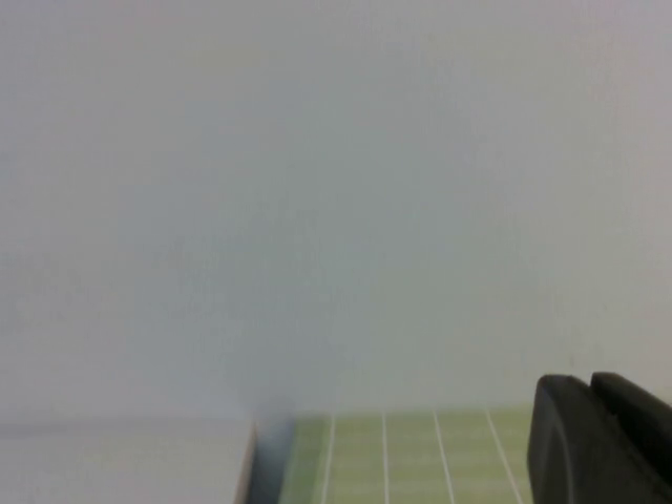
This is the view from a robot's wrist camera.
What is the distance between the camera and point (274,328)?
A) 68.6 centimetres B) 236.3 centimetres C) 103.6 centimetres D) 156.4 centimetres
A) 68.6 centimetres

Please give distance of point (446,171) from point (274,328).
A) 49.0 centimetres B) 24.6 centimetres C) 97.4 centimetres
B) 24.6 centimetres

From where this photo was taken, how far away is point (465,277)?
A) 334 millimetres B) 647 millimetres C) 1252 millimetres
B) 647 millimetres

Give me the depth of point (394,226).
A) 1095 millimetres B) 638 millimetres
B) 638 millimetres

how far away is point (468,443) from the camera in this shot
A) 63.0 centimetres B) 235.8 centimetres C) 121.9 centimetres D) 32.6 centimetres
A) 63.0 centimetres

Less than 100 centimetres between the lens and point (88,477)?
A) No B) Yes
B) Yes

